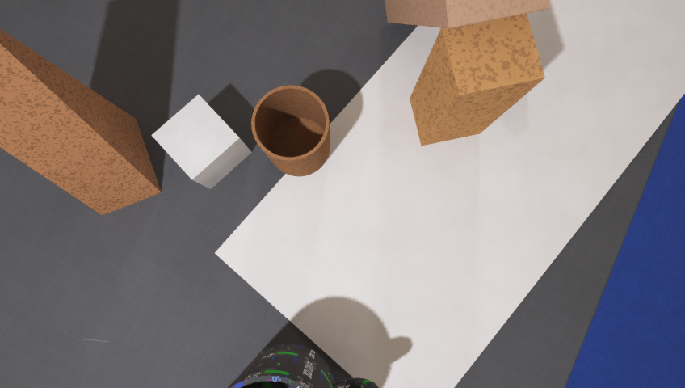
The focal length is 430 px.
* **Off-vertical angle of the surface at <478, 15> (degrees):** 59
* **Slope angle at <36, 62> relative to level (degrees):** 90
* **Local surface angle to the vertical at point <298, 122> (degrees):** 89
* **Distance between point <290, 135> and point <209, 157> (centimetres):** 7.5
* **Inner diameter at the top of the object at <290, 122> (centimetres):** 5.1
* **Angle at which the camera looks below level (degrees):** 82
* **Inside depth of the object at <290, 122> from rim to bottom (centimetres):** 6.5
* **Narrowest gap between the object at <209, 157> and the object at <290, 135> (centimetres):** 1.4
